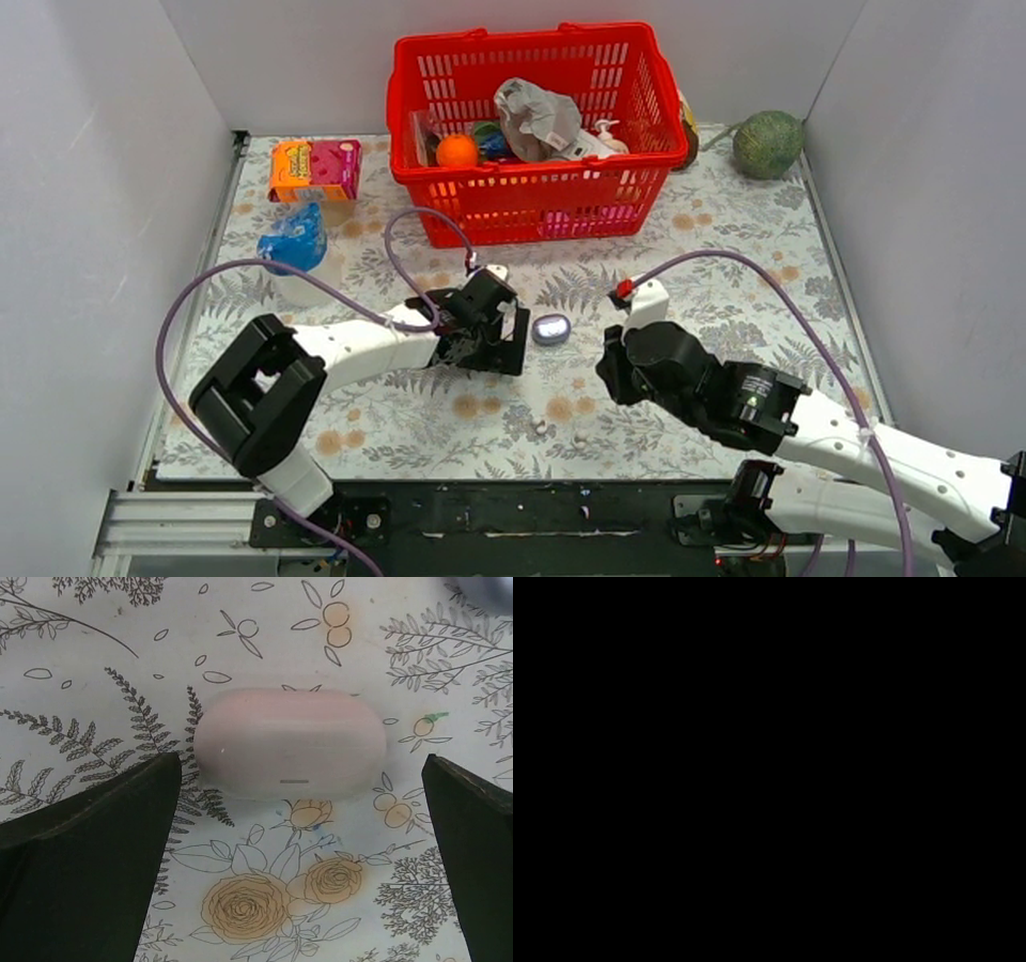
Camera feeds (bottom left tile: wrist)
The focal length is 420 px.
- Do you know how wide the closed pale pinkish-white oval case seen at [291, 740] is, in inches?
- Around 1.5 inches, I'd say.
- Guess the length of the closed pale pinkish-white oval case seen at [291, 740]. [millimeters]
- Approximately 67 millimeters.
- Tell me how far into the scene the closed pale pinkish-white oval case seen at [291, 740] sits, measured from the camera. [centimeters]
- The closed pale pinkish-white oval case seen at [291, 740] sits about 14.1 centimeters away.
